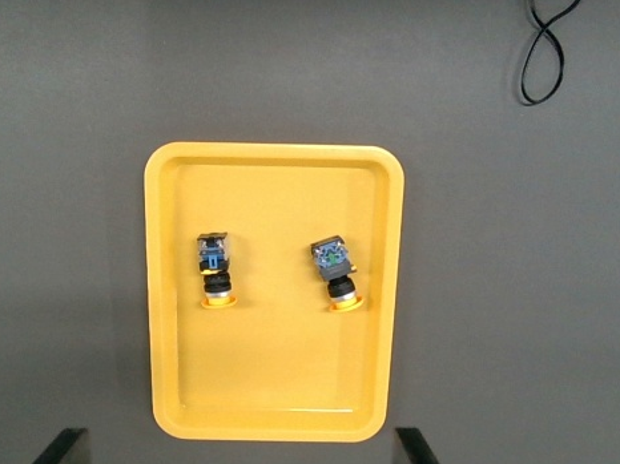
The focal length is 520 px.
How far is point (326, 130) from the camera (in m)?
0.538
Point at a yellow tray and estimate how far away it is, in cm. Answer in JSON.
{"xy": [276, 366], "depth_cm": 59.8}
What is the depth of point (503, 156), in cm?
54.0
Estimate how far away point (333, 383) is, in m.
0.601
